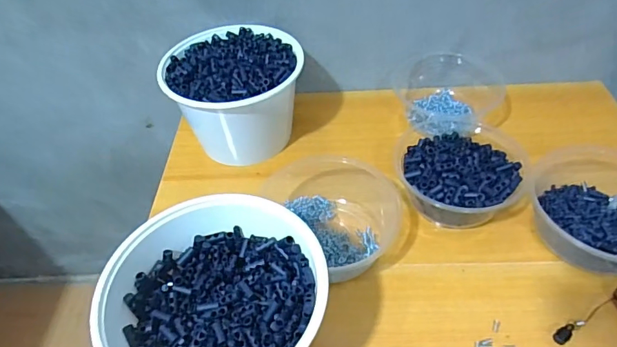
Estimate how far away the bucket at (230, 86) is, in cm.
58.5
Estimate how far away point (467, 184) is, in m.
0.480
